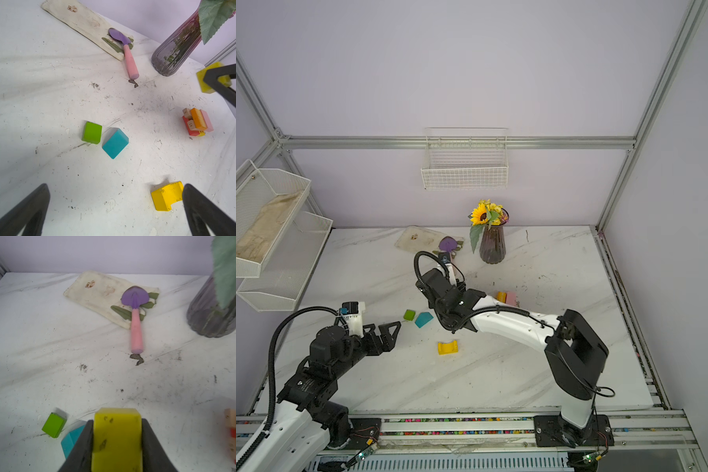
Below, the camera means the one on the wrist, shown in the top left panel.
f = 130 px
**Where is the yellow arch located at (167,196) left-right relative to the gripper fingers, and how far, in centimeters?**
Something like 9cm right.

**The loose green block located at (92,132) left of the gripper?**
Yes

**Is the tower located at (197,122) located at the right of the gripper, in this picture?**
Yes

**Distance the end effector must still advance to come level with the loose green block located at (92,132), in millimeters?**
That'd be 133mm.

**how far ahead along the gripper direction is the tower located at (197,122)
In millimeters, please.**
255mm.

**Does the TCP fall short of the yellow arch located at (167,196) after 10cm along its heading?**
No

